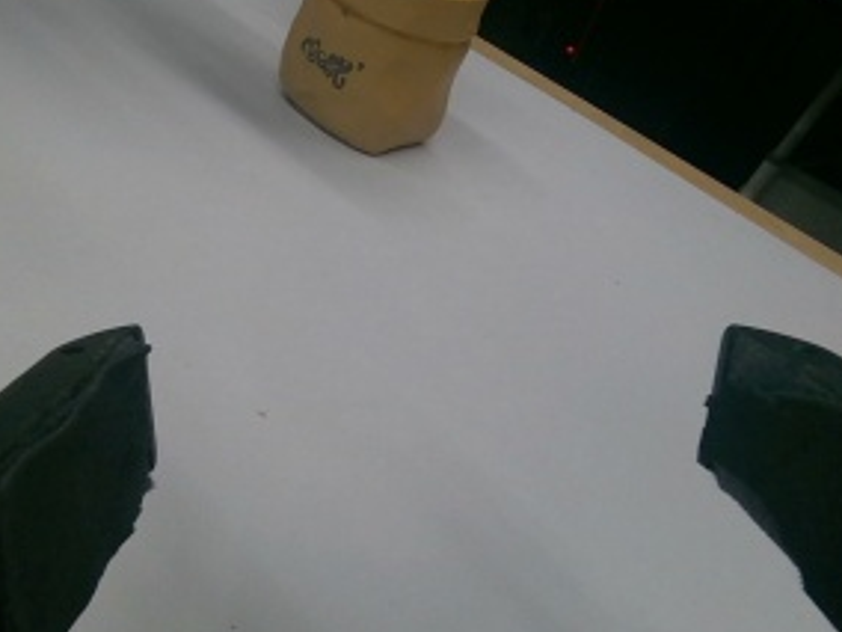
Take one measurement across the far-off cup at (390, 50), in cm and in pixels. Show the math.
Actual span ≈ 7.8 cm
Opposite edges: (298, 14), (455, 76)
Span in pixels = √((455 − 298)² + (76 − 14)²) = 169 px
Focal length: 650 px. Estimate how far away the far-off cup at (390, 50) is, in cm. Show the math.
Depth = focal length × actual span ÷ span in pixels = 650 × 7.8 ÷ 169 = 30.0 cm
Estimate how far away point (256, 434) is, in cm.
17.3
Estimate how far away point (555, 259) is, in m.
0.29
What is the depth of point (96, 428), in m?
0.07
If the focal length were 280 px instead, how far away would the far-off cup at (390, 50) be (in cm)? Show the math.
Depth = focal length × actual span ÷ span in pixels = 280 × 7.8 ÷ 169 = 12.9 cm
